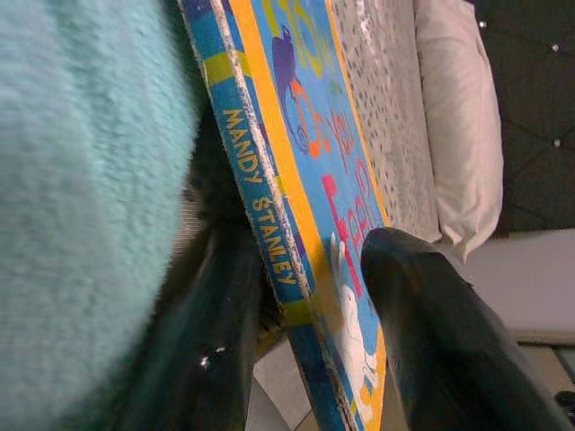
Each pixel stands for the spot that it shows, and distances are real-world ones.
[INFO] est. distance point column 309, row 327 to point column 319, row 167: 61 millimeters
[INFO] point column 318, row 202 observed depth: 115 millimeters
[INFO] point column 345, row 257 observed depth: 127 millimeters
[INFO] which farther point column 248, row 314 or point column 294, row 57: point column 294, row 57
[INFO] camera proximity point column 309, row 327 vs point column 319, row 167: point column 309, row 327
